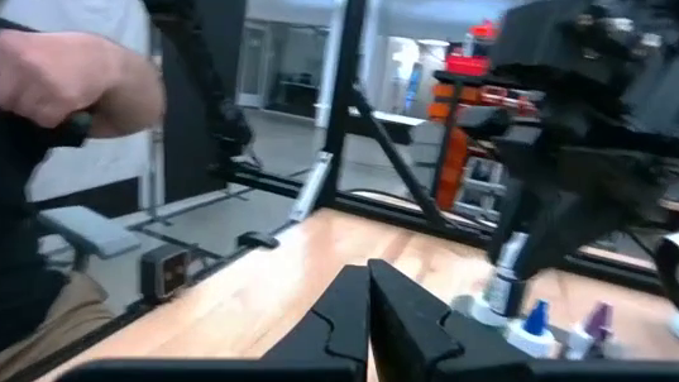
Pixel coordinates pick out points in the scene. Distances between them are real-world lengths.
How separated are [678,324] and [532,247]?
473 mm

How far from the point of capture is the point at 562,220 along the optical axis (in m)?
0.215

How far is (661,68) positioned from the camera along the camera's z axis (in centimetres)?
21.0

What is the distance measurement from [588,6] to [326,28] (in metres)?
4.836

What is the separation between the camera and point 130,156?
248.0 cm

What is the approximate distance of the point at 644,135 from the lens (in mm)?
199

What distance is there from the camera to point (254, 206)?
128.04 inches

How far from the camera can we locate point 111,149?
2.345m

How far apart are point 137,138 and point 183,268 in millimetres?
2373

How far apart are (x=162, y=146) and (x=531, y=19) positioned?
278.6cm

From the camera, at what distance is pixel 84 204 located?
2258mm

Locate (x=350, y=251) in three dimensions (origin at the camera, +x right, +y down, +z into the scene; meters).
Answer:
(0.016, 0.091, 0.618)

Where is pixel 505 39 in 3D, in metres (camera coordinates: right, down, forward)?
(0.086, -0.078, 0.217)

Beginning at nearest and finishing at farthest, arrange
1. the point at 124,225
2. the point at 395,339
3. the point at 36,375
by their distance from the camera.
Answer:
the point at 395,339
the point at 36,375
the point at 124,225

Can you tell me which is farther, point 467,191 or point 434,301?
point 467,191

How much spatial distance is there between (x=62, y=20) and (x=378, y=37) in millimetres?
3429

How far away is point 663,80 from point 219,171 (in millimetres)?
799

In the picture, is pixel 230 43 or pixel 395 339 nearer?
pixel 395 339

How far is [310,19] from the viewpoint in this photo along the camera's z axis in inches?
184.93

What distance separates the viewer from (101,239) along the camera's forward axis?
2.623 feet

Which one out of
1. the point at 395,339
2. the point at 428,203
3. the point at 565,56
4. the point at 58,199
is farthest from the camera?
the point at 58,199

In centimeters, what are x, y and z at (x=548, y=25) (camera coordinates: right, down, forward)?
(9.6, -7.6, 19.4)
